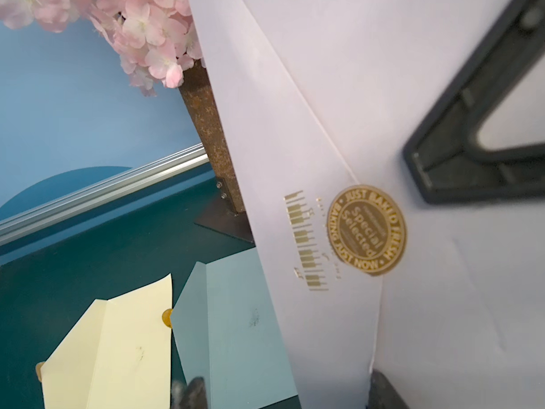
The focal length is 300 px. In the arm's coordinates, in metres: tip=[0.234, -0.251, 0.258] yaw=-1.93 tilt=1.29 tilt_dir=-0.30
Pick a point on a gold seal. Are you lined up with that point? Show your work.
Gold seal: at (365, 226)
Spot straight below the gripper: (295, 396)
Offset right in the image: about 0.031 m
Offset up in the image: about 0.023 m
Image right, in the arm's axes = (cos(yaw), sin(yaw)) = (cos(-1.93), sin(-1.93)) = (-0.352, -0.936)
Image up, in the arm's axes = (-sin(yaw), cos(yaw)) = (0.936, -0.352)
Move = offset right * image right + offset up * image up = 0.031 * (-0.352, -0.936) + 0.023 * (0.936, -0.352) = (0.011, -0.037) m
Target = tip + move = (0.234, -0.251) + (0.011, -0.037) = (0.245, -0.288) m
Distance to move = sqrt(0.011^2 + (-0.037)^2) = 0.039 m
Lined up (within 0.02 m)? 0.039 >= 0.02, so no
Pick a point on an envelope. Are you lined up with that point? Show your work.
Envelope: at (106, 371)
Spot straight below the gripper: (295, 396)
Offset right in the image: about -0.295 m
Offset up in the image: about 0.116 m
Image right, in the arm's axes = (cos(yaw), sin(yaw)) = (cos(-1.93), sin(-1.93)) = (-0.352, -0.936)
Image up, in the arm's axes = (-sin(yaw), cos(yaw)) = (0.936, -0.352)
Move = offset right * image right + offset up * image up = -0.295 * (-0.352, -0.936) + 0.116 * (0.936, -0.352) = (0.212, 0.235) m
Target = tip + move = (0.234, -0.251) + (0.212, 0.235) = (0.446, -0.016) m
Distance to move = sqrt(0.212^2 + 0.235^2) = 0.316 m
Lined up (within 0.02 m)? 0.316 >= 0.02, so no
